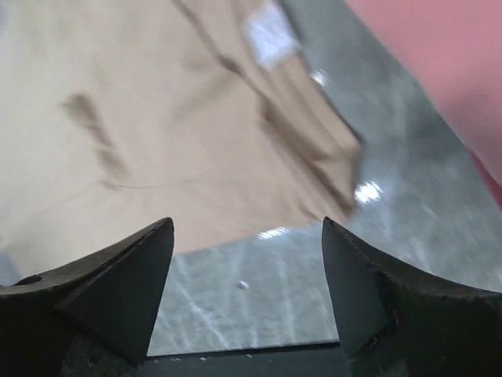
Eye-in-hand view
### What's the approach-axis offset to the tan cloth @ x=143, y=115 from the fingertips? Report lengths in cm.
The tan cloth @ x=143, y=115 lies ahead of the gripper tips, along the gripper axis, by 16.1 cm.

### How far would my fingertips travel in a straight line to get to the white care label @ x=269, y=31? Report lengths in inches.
The distance separating the white care label @ x=269, y=31 from the fingertips is 5.6 in.

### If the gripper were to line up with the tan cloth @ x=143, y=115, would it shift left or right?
Aligning the TCP with the tan cloth @ x=143, y=115 requires a shift to the left.

